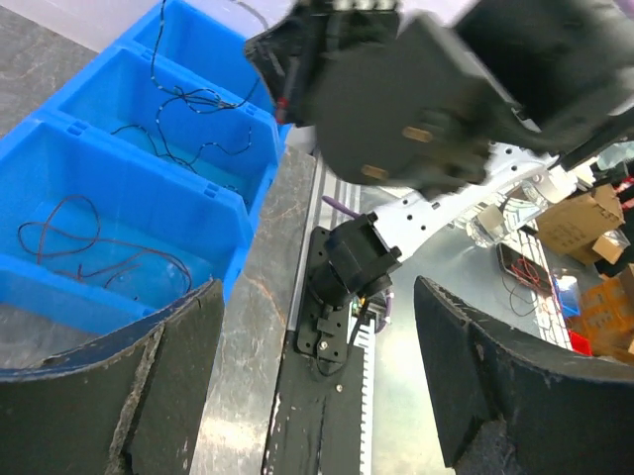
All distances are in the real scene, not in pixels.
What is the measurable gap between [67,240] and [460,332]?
43.7cm

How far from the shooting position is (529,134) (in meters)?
0.18

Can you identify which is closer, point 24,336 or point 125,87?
point 24,336

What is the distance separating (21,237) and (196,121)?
240 millimetres

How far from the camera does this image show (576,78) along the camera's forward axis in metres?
0.17

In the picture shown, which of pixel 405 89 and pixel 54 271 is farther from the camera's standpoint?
pixel 54 271

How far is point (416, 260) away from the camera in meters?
0.67

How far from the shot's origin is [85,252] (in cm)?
41.3

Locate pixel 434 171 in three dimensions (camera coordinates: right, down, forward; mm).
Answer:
(50, -30, 173)

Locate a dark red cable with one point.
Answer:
(79, 237)

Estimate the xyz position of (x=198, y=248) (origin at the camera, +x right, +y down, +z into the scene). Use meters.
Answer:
(-0.148, 0.012, 0.461)

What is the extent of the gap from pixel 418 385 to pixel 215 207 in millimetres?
367

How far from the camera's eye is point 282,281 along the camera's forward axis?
1.715 feet

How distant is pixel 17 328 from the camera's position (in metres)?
0.35

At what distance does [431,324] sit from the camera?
125 mm

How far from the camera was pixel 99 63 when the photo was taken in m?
0.42

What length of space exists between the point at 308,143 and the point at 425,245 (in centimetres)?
28.8

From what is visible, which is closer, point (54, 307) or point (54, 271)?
point (54, 307)
